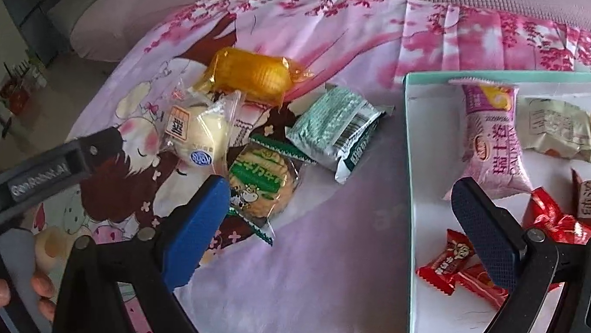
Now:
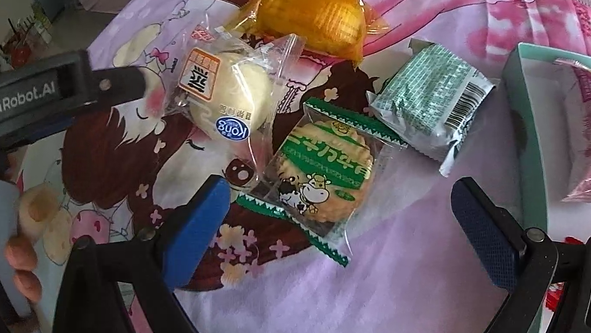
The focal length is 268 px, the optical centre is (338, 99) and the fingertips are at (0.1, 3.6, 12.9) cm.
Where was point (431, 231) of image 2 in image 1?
[335, 222]
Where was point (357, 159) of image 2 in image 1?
[277, 173]
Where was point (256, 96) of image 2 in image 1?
[215, 136]
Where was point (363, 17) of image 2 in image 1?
[287, 72]
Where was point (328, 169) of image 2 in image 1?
[258, 181]
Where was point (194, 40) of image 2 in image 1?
[173, 99]
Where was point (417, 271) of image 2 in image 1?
[325, 250]
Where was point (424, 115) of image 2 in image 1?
[318, 141]
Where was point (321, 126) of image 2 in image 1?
[255, 153]
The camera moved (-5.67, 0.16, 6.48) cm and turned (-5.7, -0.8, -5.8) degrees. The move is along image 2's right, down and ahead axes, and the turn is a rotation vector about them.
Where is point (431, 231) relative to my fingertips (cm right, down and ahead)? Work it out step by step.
In image 1: (335, 222)
Lens distortion: too large to triangulate
Estimated depth ≈ 12.0 cm
Right of the camera ≈ 4.8 cm
Down from the camera ≈ 6.8 cm
Offset = (right, down, depth) − fingertips = (4.8, 6.8, 12.0) − (0.1, 3.6, 12.9) = (4.7, 3.2, -0.9) cm
Between the fingers? no
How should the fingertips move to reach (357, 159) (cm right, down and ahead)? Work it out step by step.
In image 1: (277, 173)
Lens distortion: small
With the camera's turn undone = (277, 173) rotated by (5.7, 0.8, 5.8) degrees = (276, 139)
Disparity in x = 276 − 357 = -81 px
Pixels from centre = 276 − 338 = -62 px
Depth = (focal length × move right − pixels from centre × move ahead) ÷ disparity = (268 × (-5.67) − (-62) × 6.48) ÷ (-81) = (-1519.56 − (-401.76)) ÷ (-81) = -1117.8 ÷ (-81) = 13.8 cm
Right of the camera = (x − centre x) × depth ÷ focal length = (357 − 338) × 13.8 ÷ 268 = 1.0 cm
Down from the camera = (y − centre y) × depth ÷ focal length = (159 − 99) × 13.8 ÷ 268 = 3.1 cm
Offset = (right, down, depth) − fingertips = (1.0, 3.1, 13.8) − (0.1, 3.6, 12.9) = (0.9, -0.5, 0.9) cm
Between the fingers? maybe
